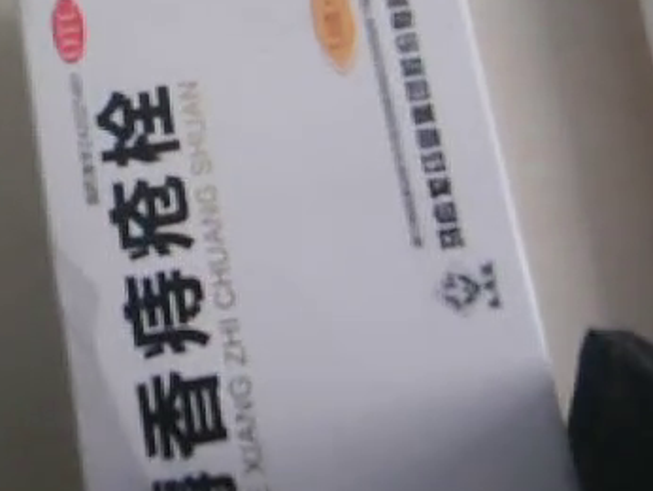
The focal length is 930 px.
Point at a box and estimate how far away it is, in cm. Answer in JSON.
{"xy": [250, 167], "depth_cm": 11.2}
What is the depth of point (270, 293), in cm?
10.9
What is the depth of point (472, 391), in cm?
10.7
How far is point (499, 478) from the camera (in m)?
0.106
